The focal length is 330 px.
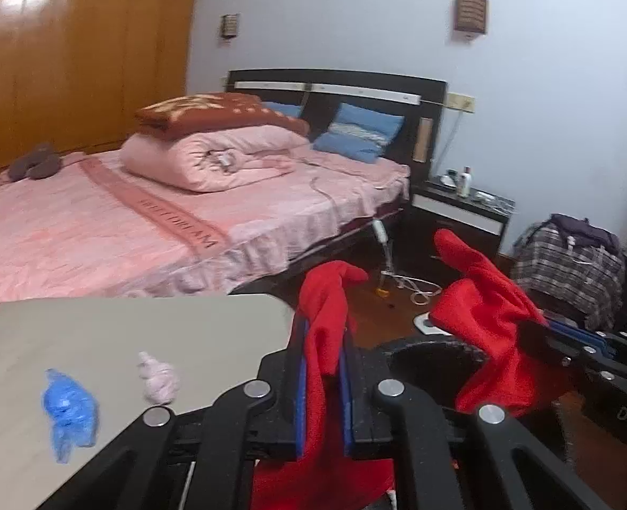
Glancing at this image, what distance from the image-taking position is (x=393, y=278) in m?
1.610

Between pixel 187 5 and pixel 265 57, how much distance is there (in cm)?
146.3

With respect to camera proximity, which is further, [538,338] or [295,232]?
[295,232]

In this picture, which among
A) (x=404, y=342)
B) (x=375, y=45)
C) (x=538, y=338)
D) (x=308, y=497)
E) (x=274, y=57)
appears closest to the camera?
(x=308, y=497)

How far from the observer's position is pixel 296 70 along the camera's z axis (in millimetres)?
2100

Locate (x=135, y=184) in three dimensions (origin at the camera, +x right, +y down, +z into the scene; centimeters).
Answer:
(-75.7, -28.9, 121.3)

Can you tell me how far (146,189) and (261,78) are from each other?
165.5 centimetres

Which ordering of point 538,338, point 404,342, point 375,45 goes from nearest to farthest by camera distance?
point 538,338 < point 404,342 < point 375,45

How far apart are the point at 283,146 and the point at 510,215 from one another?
1084mm

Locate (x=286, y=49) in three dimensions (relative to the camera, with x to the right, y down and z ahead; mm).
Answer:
(-215, -1563, 2131)

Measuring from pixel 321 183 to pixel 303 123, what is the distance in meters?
0.319

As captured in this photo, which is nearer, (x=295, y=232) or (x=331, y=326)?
(x=331, y=326)

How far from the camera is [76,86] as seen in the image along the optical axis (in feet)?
6.924

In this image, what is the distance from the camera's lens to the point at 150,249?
30.56 inches

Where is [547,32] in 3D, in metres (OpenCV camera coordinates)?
(1.248, -1.171, 1.089)

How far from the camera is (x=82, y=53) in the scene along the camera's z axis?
199.0cm

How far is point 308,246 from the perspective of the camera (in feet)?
4.018

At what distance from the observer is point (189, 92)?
3.019m

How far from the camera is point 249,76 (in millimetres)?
2383

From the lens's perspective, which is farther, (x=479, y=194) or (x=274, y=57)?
(x=274, y=57)

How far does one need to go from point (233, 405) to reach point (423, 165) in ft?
6.116

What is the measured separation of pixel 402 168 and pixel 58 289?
170.1 centimetres

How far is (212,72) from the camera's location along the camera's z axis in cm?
272.3
